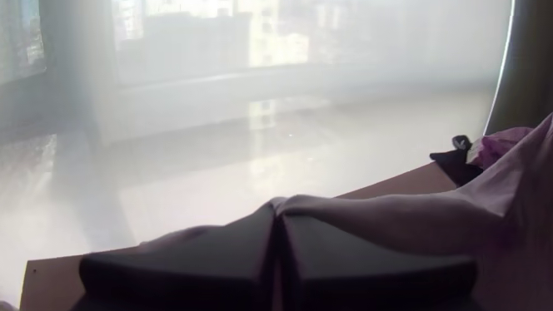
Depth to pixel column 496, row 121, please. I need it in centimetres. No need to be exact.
100 centimetres
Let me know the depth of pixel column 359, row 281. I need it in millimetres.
40 millimetres
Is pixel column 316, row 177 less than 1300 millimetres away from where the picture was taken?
Yes
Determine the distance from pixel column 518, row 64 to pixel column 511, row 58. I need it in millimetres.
71 millimetres
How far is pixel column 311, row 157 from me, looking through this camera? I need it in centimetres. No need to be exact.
65 centimetres
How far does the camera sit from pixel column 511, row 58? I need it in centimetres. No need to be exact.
84 centimetres
